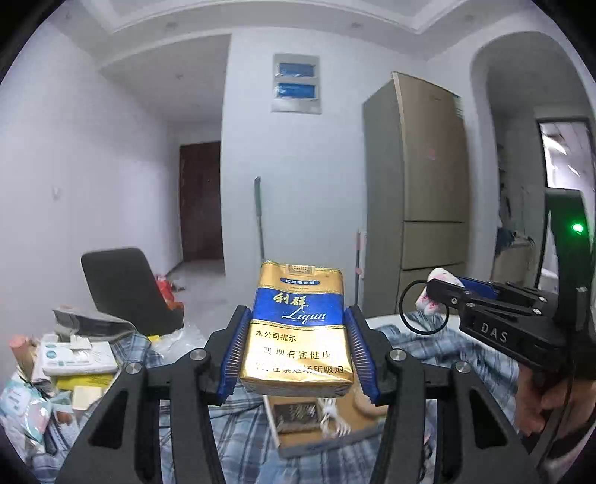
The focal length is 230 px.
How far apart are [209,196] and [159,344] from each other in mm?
3823

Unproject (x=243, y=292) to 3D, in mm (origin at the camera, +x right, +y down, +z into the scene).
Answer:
(-363, 273, 1481)

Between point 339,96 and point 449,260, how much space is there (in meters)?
1.297

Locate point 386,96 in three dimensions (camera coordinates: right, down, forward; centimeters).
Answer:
(49.8, -87.5, 100.6)

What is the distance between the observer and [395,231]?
1152mm

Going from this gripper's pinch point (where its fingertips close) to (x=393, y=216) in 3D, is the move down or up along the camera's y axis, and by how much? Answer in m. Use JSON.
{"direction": "up", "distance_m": 0.222}

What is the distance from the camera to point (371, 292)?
1497 millimetres

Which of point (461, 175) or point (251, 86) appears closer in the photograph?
point (461, 175)

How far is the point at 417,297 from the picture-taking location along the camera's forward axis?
1136 millimetres

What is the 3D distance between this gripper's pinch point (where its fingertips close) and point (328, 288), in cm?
2.3

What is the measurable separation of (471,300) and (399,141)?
3.657 feet

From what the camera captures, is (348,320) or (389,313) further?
(389,313)

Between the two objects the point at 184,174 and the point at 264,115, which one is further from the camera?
the point at 184,174

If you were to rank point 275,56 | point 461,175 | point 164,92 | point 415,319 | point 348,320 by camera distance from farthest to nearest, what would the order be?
1. point 164,92
2. point 275,56
3. point 461,175
4. point 415,319
5. point 348,320

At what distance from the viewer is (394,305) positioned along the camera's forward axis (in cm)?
118.4

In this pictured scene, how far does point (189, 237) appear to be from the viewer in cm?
388.7

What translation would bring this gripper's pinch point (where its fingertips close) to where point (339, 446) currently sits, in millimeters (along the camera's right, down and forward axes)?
(57, 229, 91)

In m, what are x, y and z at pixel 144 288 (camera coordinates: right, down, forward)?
(-0.639, 0.155, 0.790)

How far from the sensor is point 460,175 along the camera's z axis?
102.8 centimetres

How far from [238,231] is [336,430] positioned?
4.240ft

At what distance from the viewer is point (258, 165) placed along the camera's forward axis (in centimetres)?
134.8

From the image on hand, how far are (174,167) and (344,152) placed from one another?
3299mm

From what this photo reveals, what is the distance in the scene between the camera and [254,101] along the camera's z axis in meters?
1.247

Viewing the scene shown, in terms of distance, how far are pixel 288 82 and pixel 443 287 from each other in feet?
5.276

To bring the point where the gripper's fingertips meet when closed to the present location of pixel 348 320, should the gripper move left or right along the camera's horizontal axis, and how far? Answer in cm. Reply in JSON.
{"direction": "right", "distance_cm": 2.6}

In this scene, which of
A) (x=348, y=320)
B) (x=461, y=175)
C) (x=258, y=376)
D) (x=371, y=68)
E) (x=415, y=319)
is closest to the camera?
(x=258, y=376)

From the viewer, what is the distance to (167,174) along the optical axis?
10.319ft
